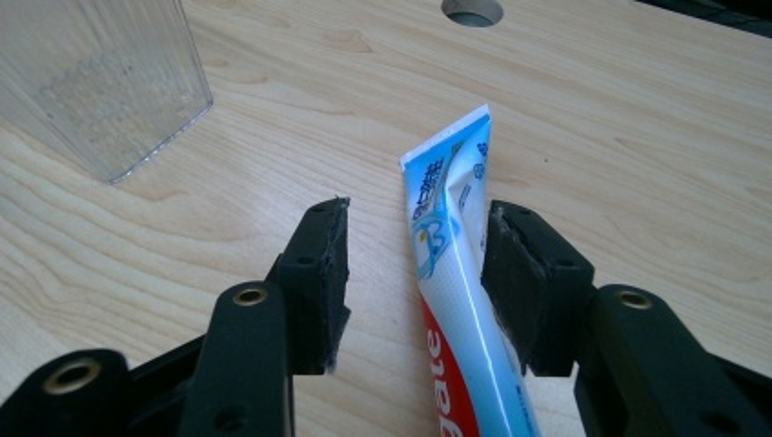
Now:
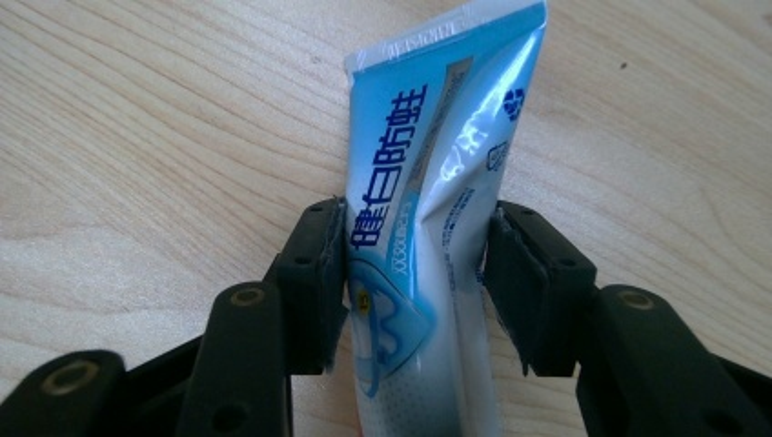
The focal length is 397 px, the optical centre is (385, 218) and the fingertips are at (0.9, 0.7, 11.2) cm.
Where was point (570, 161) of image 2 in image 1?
[527, 203]
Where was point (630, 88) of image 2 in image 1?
[552, 169]
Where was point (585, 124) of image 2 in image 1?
[530, 186]
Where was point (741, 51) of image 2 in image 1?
[607, 153]
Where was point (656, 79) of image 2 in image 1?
[564, 165]
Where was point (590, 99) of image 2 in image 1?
[531, 174]
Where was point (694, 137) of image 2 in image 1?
[593, 191]
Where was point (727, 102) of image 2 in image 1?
[607, 175]
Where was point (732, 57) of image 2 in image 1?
[603, 156]
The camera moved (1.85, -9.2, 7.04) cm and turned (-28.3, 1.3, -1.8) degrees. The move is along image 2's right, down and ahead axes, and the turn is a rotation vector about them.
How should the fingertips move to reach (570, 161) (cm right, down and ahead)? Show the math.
Match in image 1: (527, 203)
Lens distortion: small
With the camera's turn undone = (527, 203) rotated by (28.3, -1.3, 1.8) degrees = (542, -9)
Disparity in y = -9 - 161 = -170 px
Pixels from centre = -9 - 218 = -227 px
Depth = (focal length * move down - pixels from centre * move ahead) / disparity = (397 * (-9.2) - (-227) * 7.04) / (-170) = (-3652.4 - (-1598.08)) / (-170) = -2054.32 / (-170) = 12.1 cm
Right of the camera = (x - centre x) * depth / focal length = (570 - 385) * 12.1 / 397 = 5.6 cm
Down from the camera = (y - centre y) * depth / focal length = (161 - 218) * 12.1 / 397 = -1.7 cm
From the fingertips = (right, down, depth) - fingertips = (5.6, -1.7, 12.1) - (0.9, 0.7, 11.2) = (4.7, -2.4, 0.9) cm
Would closing now pinch that exact spot? no
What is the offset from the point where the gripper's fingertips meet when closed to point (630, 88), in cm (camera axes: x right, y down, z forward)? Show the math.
Match in image 1: (552, 169)
Lens distortion: small
With the camera's turn undone = (552, 169) rotated by (28.3, -1.3, 1.8) degrees = (580, -55)
Disparity in y = -55 - 88 = -143 px
Pixels from centre = -55 - 218 = -273 px
Depth = (focal length * move down - pixels from centre * move ahead) / disparity = (397 * (-9.2) - (-273) * 7.04) / (-143) = (-3652.4 - (-1921.92)) / (-143) = -1730.48 / (-143) = 12.1 cm
Right of the camera = (x - centre x) * depth / focal length = (630 - 385) * 12.1 / 397 = 7.5 cm
Down from the camera = (y - centre y) * depth / focal length = (88 - 218) * 12.1 / 397 = -4.0 cm
From the fingertips = (right, down, depth) - fingertips = (7.5, -4.0, 12.1) - (0.9, 0.7, 11.2) = (6.6, -4.7, 0.9) cm
Would closing now pinch that exact spot? no
